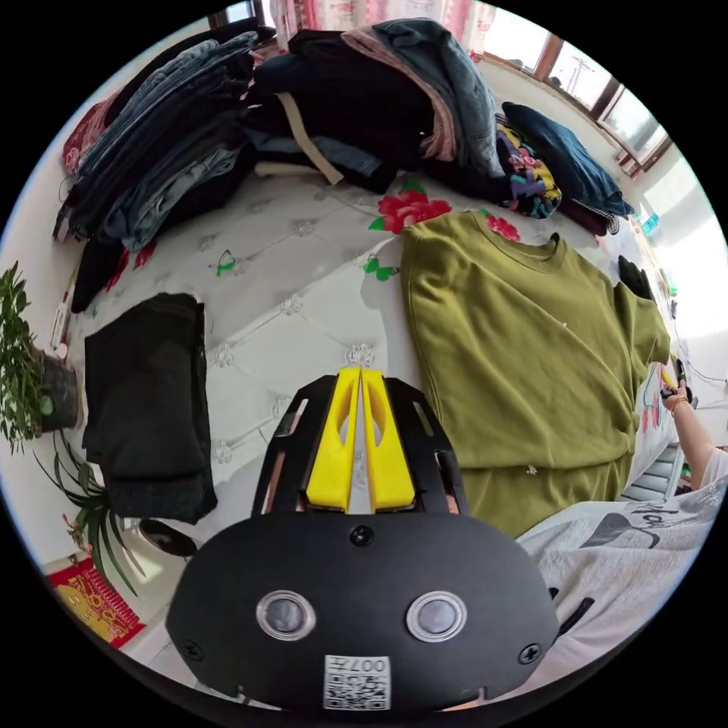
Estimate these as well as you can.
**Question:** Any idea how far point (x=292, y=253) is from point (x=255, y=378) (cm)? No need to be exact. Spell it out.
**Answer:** Nineteen centimetres

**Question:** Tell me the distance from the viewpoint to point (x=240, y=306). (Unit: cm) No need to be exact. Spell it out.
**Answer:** Twenty-seven centimetres

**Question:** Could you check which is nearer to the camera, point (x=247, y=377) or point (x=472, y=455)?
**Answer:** Point (x=472, y=455)

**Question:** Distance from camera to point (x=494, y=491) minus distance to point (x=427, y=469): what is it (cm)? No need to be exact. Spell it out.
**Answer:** Sixteen centimetres

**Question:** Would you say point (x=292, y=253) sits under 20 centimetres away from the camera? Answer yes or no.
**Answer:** No

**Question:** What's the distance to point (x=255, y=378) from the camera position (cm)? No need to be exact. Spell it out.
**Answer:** Twenty-six centimetres

